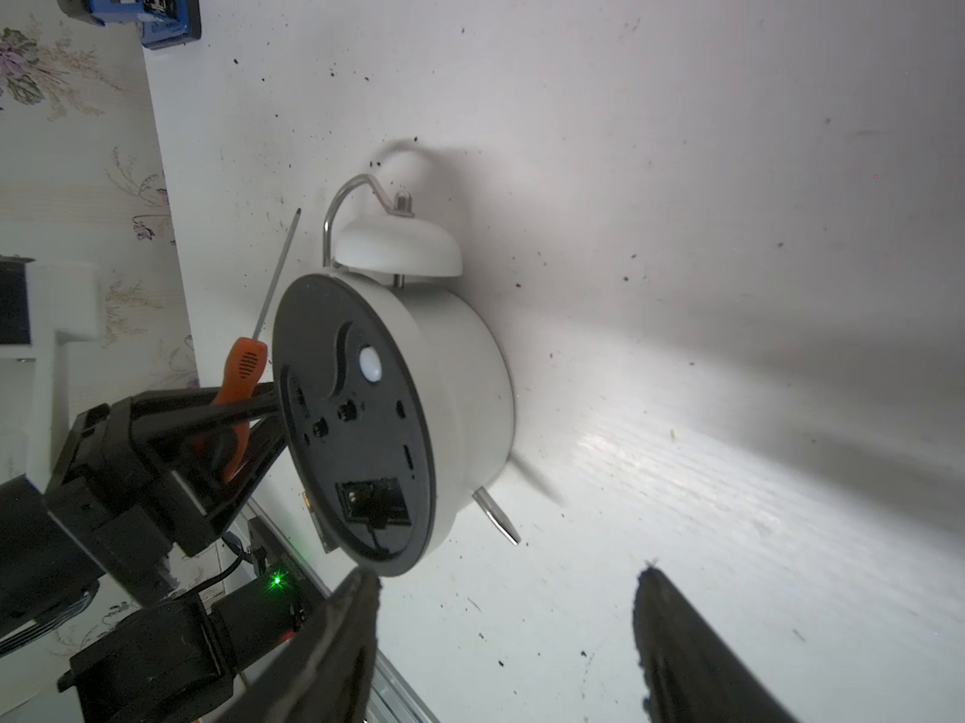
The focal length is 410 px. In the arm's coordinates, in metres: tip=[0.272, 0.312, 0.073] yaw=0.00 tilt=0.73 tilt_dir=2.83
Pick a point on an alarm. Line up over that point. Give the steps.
Alarm: at (391, 408)
Where the gripper would land: (622, 471)
Offset right in the picture ≈ -0.064 m
Offset up in the picture ≈ 0.022 m
Picture right, in the arm's axes = (cos(yaw), sin(yaw)) = (cos(0.00), sin(0.00)) = (1.000, 0.000)
Picture up, in the arm's axes = (-sin(yaw), cos(yaw)) = (0.000, 1.000)
Move = offset right × picture right + offset up × picture up = -0.064 × (1.000, 0.000) + 0.022 × (0.000, 1.000) = (-0.064, 0.022) m
Target = tip + move = (0.272, 0.312) + (-0.064, 0.022) = (0.208, 0.334) m
Length of the move = √((-0.064)² + 0.022²) = 0.068 m
Already lined up (within 0.02 m)? 0.068 ≥ 0.02, so no
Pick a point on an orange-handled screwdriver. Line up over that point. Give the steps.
Orange-handled screwdriver: at (241, 370)
Where the gripper would land: (622, 471)
Offset right in the picture ≈ -0.193 m
Offset up in the picture ≈ 0.011 m
Picture right, in the arm's axes = (cos(yaw), sin(yaw)) = (cos(0.00), sin(0.00)) = (1.000, 0.000)
Picture up, in the arm's axes = (-sin(yaw), cos(yaw)) = (0.000, 1.000)
Move = offset right × picture right + offset up × picture up = -0.193 × (1.000, 0.000) + 0.011 × (0.000, 1.000) = (-0.193, 0.011) m
Target = tip + move = (0.272, 0.312) + (-0.193, 0.011) = (0.079, 0.323) m
Length of the move = √((-0.193)² + 0.011²) = 0.193 m
Already lined up (within 0.02 m)? 0.193 ≥ 0.02, so no
